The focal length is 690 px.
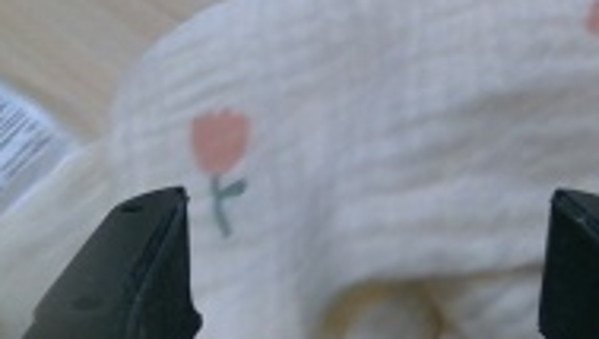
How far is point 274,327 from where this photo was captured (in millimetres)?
154

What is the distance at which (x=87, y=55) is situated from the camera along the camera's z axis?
0.209 meters

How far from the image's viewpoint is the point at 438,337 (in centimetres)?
14.6

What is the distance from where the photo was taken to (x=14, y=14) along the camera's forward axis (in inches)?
8.74

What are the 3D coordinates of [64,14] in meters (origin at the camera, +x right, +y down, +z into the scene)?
(-0.074, -0.049, 0.219)

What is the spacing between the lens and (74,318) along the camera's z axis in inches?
2.66

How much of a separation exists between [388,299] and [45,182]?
10.0cm

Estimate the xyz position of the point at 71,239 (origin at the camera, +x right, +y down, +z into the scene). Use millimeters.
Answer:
(-59, 18, 177)

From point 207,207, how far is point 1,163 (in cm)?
6.5

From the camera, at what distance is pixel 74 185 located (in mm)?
186

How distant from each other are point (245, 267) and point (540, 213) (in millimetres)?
69

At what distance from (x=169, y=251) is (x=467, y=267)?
0.208 ft

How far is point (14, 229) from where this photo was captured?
18.1 centimetres

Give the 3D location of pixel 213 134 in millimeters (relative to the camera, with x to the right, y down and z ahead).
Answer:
(-22, -9, 177)

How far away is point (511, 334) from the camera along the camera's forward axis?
12.4cm

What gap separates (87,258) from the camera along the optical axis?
0.081m

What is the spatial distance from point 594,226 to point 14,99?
0.560 ft
